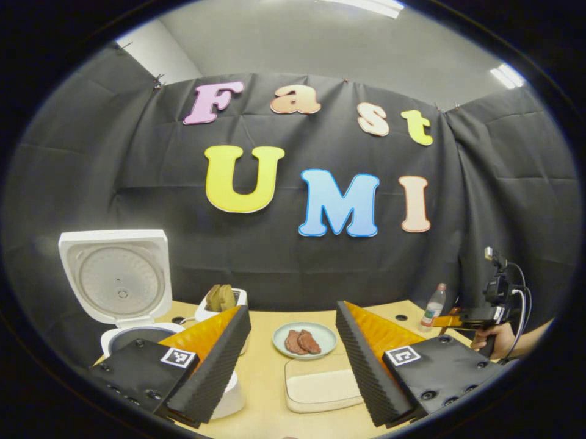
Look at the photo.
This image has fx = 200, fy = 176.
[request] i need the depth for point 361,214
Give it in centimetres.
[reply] Somewhere near 84.0 centimetres.
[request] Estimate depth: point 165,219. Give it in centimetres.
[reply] It's 75.9 centimetres away.
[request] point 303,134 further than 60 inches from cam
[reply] no
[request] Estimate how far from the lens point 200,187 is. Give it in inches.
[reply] Its depth is about 31.2 inches.
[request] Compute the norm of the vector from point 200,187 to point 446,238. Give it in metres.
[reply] approx 1.260 metres
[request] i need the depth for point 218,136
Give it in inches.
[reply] Point 218,136 sits about 31.9 inches away.
